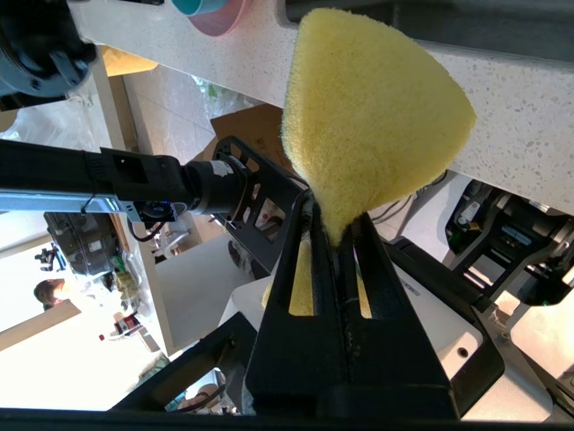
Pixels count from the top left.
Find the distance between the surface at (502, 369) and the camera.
Roughly 40.0 cm
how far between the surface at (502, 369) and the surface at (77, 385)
Roughly 374.9 cm
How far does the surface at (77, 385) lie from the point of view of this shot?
Roughly 328.2 cm
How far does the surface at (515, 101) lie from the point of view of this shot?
Roughly 29.4 cm
